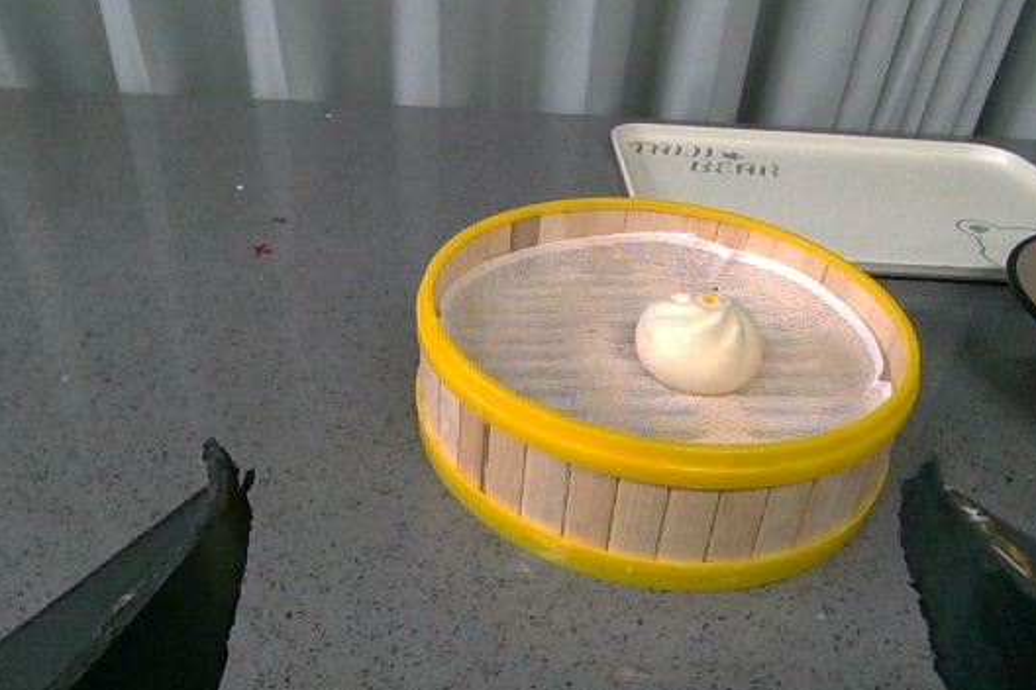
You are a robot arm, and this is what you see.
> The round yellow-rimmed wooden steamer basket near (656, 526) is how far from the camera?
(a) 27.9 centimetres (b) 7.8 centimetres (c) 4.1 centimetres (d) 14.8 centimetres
(a) 27.9 centimetres
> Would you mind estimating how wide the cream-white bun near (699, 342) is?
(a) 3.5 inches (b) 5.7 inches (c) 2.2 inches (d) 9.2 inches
(c) 2.2 inches
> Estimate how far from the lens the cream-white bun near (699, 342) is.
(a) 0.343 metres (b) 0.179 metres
(a) 0.343 metres
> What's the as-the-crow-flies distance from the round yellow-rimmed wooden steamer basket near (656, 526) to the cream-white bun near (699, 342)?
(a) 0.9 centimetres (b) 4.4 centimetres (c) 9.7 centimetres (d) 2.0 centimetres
(c) 9.7 centimetres
